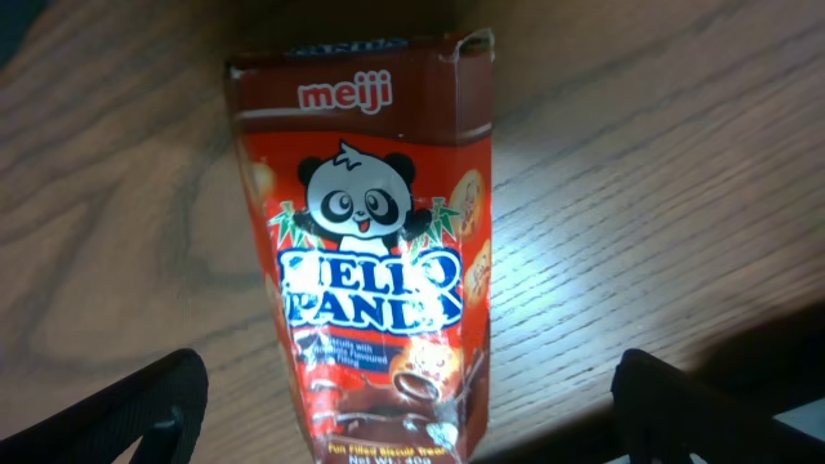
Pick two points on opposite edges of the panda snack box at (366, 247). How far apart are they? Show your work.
Actual size ≈ 7.3 cm
Opposite edges: (257, 247), (490, 247)
Apparent size = 490 - 257 = 233 px
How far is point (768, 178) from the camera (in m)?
0.150
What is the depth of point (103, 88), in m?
0.144
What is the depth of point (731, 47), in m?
0.135
